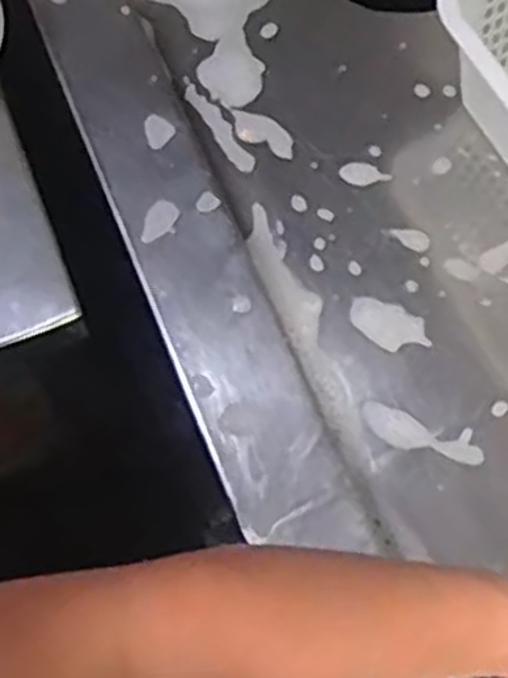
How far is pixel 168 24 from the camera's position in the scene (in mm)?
674

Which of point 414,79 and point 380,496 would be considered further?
point 414,79

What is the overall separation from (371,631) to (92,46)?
17.71 inches

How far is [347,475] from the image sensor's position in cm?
55.4

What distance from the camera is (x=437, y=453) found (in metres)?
0.578

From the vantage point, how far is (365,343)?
60.3cm

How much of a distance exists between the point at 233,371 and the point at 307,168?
0.564 feet

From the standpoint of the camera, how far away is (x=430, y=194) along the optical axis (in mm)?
644

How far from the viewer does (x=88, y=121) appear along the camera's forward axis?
627 millimetres

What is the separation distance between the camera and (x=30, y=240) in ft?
1.917

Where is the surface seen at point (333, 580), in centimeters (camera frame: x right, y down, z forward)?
(3.6, 10.8, 42.2)

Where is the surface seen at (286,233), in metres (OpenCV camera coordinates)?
(0.022, -0.076, 0.629)

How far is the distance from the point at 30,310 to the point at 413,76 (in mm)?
333

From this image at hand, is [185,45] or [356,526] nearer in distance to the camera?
[356,526]

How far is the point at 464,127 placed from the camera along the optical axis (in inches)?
25.91

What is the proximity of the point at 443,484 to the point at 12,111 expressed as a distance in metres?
0.400

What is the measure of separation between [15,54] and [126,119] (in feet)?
0.315

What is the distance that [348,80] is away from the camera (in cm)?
66.8

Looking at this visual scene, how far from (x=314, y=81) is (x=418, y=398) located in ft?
0.840

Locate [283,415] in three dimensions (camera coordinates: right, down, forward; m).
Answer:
(0.018, 0.046, 0.569)
